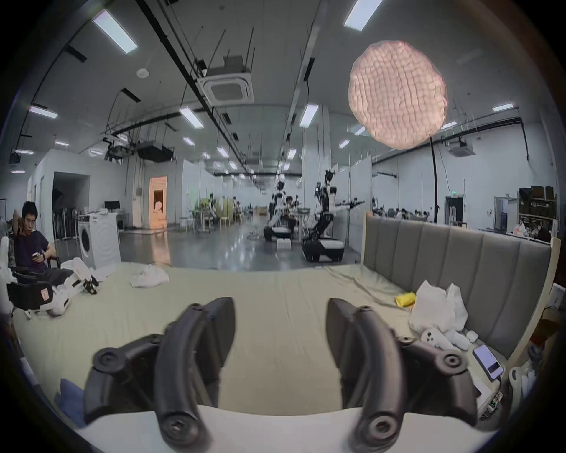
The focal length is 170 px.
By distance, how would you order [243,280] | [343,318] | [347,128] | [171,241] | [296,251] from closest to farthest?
[343,318] < [243,280] < [296,251] < [171,241] < [347,128]

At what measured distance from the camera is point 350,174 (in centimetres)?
323.4

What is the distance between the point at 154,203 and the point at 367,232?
7.774m

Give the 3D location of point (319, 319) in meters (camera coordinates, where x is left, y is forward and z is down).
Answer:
(-0.132, 0.542, 0.339)

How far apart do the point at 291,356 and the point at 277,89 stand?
6057mm

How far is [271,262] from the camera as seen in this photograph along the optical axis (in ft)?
8.919

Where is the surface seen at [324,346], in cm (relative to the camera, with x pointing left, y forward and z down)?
(-12.2, 40.7, 35.5)

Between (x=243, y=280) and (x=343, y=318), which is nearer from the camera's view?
(x=343, y=318)

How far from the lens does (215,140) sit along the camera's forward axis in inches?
247.51

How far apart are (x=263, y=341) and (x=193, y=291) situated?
46.7cm

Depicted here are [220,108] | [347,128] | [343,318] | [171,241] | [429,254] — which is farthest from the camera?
[347,128]

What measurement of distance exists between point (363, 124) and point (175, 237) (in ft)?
17.340

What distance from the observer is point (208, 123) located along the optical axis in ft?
16.949

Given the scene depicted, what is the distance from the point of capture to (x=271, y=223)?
425.3cm

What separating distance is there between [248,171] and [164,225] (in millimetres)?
4355

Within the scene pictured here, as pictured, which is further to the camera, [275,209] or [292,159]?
[292,159]

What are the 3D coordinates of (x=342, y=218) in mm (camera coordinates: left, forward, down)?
(-1385, 3789, -185)

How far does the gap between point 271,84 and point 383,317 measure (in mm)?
5863

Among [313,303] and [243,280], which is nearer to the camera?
[313,303]

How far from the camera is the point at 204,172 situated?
6.690 m

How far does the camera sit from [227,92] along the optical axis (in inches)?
98.22

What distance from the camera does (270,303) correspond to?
0.656 m

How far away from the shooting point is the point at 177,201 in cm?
597.5
